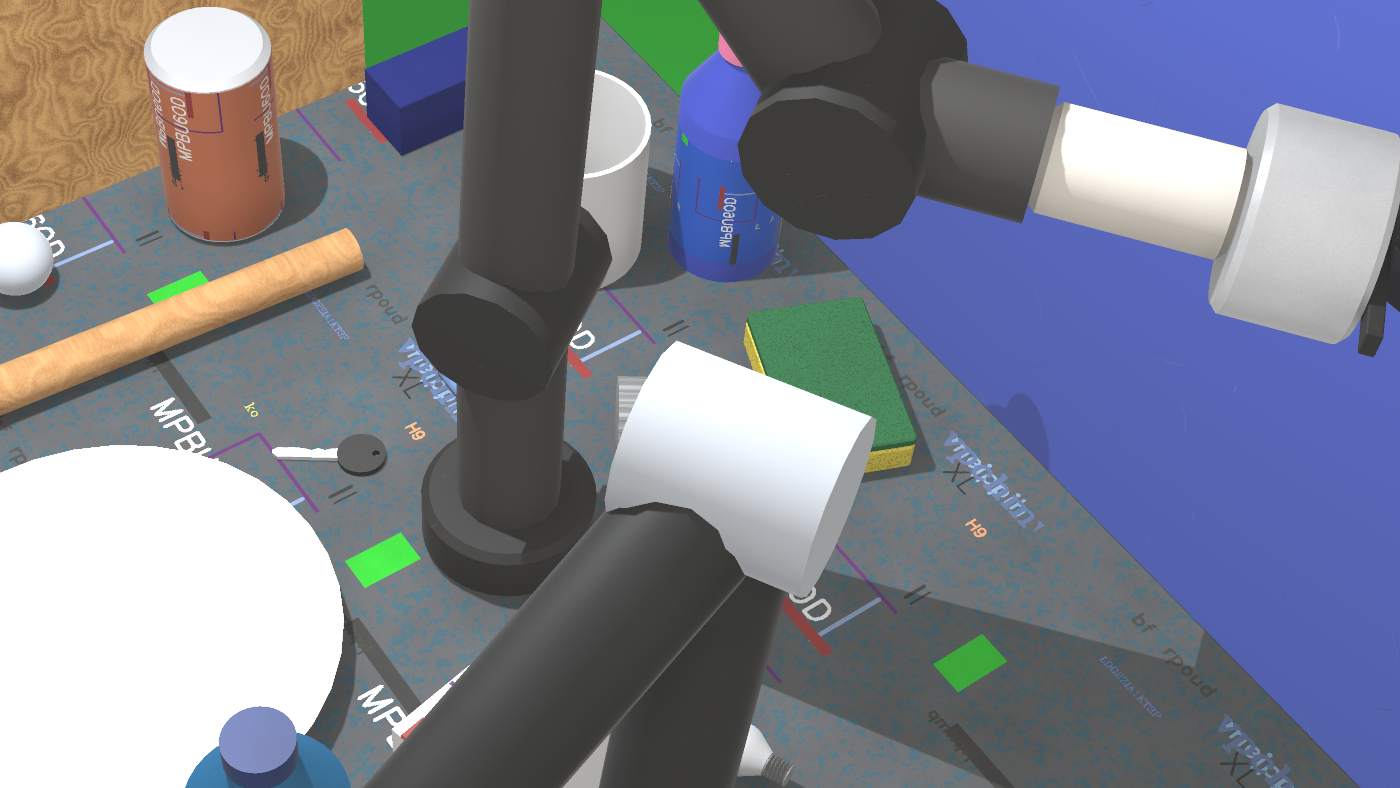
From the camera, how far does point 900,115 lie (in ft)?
2.583

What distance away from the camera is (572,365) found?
1.221 m

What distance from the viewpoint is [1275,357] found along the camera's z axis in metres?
1.287

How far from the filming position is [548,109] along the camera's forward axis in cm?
88.6

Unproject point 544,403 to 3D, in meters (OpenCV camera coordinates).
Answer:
(-0.072, 0.004, 1.038)

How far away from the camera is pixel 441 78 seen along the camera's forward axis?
4.257ft

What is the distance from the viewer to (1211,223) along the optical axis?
0.795 meters

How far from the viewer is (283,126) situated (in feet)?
4.326

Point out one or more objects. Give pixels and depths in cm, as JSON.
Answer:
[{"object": "bottle", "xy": [712, 180], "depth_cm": 120.9}, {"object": "ball", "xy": [23, 258], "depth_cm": 119.4}]

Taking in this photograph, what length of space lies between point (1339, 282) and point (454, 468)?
49.8cm

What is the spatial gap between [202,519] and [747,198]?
33.6 cm

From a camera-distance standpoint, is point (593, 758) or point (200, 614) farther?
point (200, 614)

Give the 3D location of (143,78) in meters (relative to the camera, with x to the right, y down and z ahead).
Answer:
(-0.411, -0.233, 1.658)

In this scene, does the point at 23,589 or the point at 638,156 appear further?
the point at 638,156

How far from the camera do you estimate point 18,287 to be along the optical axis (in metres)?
1.201

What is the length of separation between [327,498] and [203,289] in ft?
0.463

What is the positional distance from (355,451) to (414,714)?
1.171 feet
